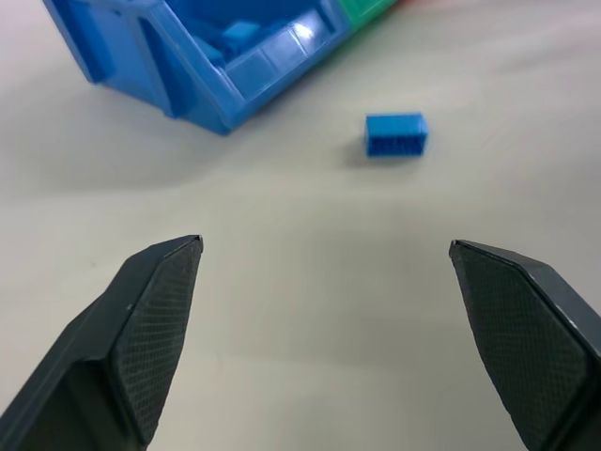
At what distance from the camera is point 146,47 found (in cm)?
20.2

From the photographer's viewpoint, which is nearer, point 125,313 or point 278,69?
point 125,313

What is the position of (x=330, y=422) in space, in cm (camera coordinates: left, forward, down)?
(-0.8, 10.2, 5.4)

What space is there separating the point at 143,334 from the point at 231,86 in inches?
6.51

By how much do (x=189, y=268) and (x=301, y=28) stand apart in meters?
0.191

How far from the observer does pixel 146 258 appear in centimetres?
7.5

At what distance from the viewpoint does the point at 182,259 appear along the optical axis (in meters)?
0.085

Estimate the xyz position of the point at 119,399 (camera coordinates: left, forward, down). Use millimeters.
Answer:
(29, 59, 28)

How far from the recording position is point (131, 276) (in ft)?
0.229

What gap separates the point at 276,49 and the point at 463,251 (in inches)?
6.76

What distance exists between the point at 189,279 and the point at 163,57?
0.168m

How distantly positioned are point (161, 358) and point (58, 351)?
19mm

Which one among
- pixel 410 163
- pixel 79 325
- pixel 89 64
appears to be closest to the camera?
pixel 79 325

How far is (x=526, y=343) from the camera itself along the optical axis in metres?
0.069

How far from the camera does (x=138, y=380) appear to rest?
0.208 feet

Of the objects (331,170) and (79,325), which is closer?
(79,325)

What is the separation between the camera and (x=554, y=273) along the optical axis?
72 mm

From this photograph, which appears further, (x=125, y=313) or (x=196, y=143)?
(x=196, y=143)

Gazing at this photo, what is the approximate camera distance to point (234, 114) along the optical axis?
0.200m

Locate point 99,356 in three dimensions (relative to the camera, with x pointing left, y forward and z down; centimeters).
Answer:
(3.1, 5.6, 2.0)

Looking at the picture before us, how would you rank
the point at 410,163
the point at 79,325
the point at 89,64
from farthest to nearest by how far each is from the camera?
the point at 89,64 → the point at 410,163 → the point at 79,325

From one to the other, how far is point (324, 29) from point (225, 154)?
0.105 metres

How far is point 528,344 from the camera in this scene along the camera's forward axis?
0.069 metres
